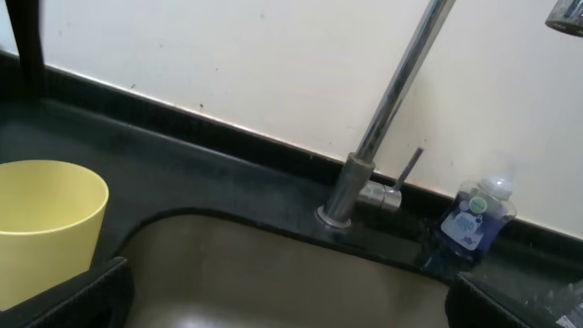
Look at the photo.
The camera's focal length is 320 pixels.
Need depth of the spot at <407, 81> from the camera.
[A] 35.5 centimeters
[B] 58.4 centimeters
[A]
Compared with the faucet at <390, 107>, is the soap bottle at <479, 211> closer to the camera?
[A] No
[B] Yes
[A]
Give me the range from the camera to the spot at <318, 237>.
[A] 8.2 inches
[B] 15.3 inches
[B]
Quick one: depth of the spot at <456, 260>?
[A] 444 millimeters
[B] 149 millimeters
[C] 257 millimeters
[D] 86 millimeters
[A]
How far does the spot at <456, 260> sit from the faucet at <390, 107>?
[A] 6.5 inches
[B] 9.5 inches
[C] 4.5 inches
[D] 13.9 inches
[B]
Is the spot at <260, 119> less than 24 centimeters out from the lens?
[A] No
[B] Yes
[A]
